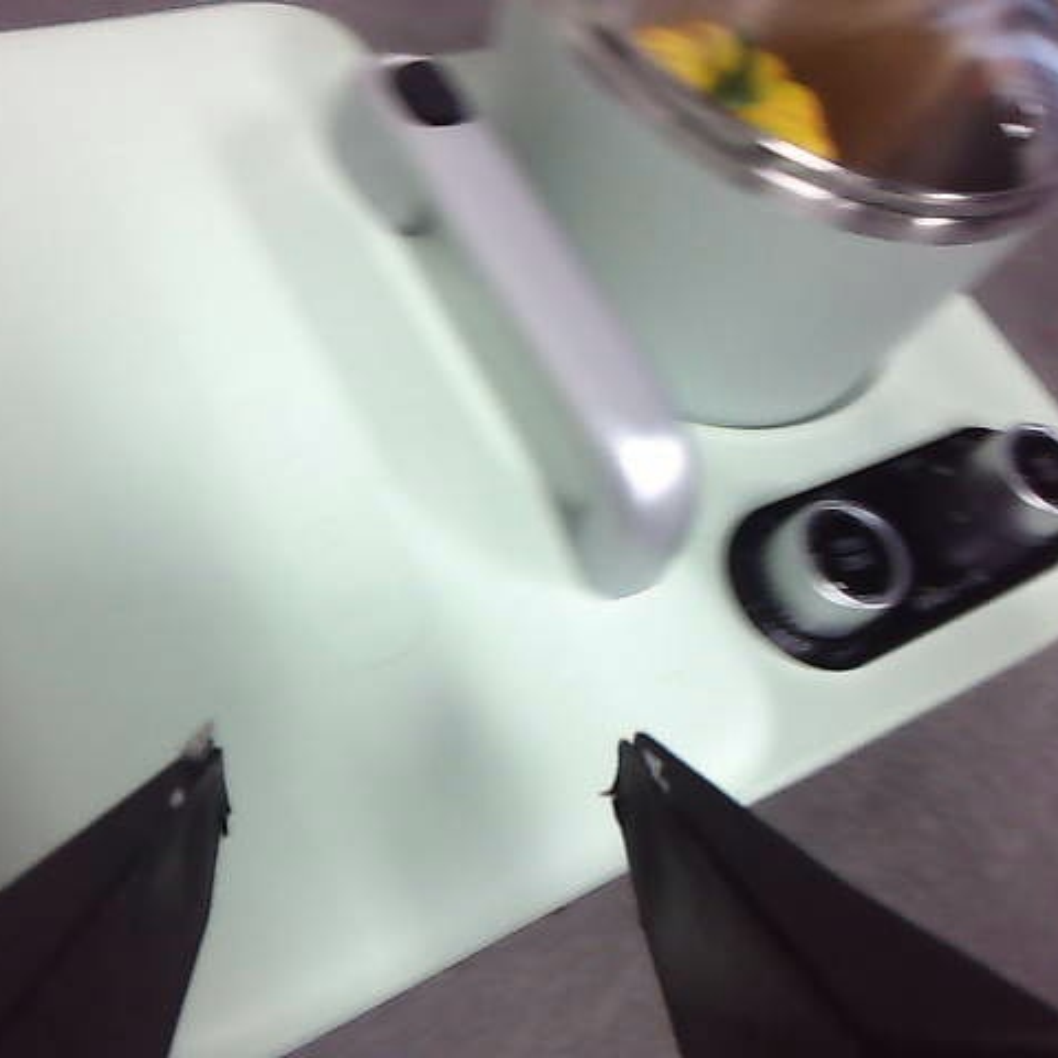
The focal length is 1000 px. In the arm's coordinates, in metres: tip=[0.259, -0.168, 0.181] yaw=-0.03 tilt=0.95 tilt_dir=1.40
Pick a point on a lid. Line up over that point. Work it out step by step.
Lid: pixel (871, 98)
Where the gripper would land: (354, 866)
Gap right in the picture ~ 0.142 m
Gap up in the picture ~ 0.221 m
Picture right, in the arm's axes = (cos(yaw), sin(yaw)) = (cos(-0.03), sin(-0.03)) = (1.000, -0.030)
Picture up, in the arm's axes = (-sin(yaw), cos(yaw)) = (0.030, 1.000)
Move = gap right * picture right + gap up * picture up = 0.142 * (1.000, -0.030) + 0.221 * (0.030, 1.000) = (0.149, 0.217) m
Target = tip + move = (0.259, -0.168) + (0.149, 0.217) = (0.408, 0.049) m
Length of the move = sqrt(0.149**2 + 0.217**2) = 0.263 m
Already lined up (within 0.02 m)? 0.263 >= 0.02, so no
